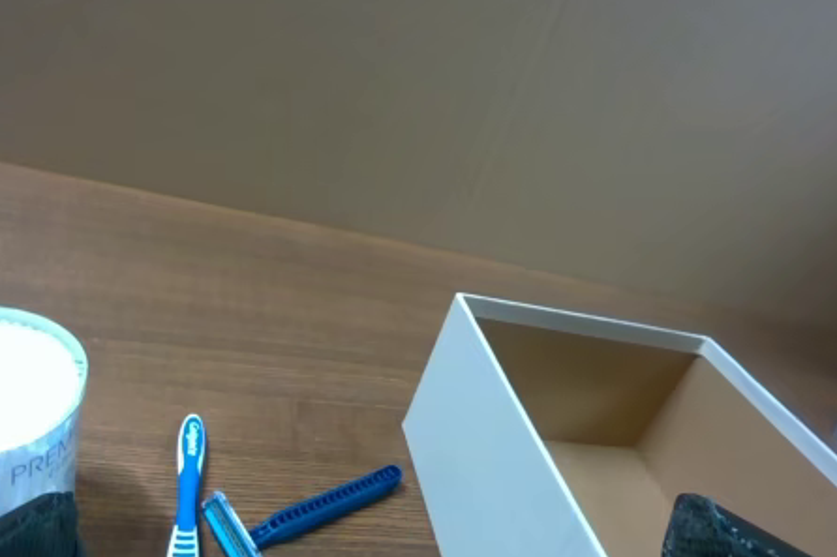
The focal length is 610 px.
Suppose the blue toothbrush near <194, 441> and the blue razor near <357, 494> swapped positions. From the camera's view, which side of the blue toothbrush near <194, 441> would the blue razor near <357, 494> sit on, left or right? left
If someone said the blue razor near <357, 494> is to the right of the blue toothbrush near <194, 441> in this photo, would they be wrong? no
